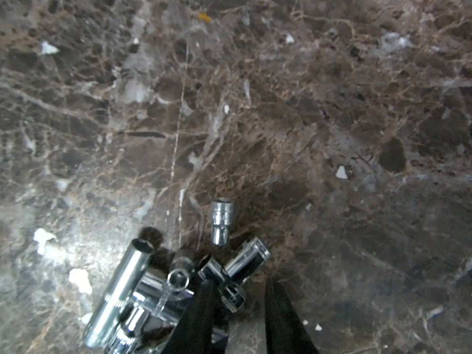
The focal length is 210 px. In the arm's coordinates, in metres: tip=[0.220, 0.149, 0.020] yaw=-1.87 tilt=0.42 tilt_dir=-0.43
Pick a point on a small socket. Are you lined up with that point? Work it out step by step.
Small socket: at (233, 294)
Where the gripper would land: (237, 281)
Offset right in the picture ≈ -0.001 m
Offset up in the picture ≈ -0.006 m
Picture right, in the arm's axes = (cos(yaw), sin(yaw)) = (cos(-1.87), sin(-1.87)) = (-0.295, -0.956)
Picture up, in the arm's axes = (-sin(yaw), cos(yaw)) = (0.956, -0.295)
Move = offset right * picture right + offset up * picture up = -0.001 * (-0.295, -0.956) + (-0.006) * (0.956, -0.295) = (-0.005, 0.003) m
Target = tip + move = (0.220, 0.149) + (-0.005, 0.003) = (0.215, 0.152) m
Distance to move = sqrt((-0.005)^2 + 0.003^2) = 0.006 m
Lined up (within 0.02 m)? 0.006 < 0.02, so yes
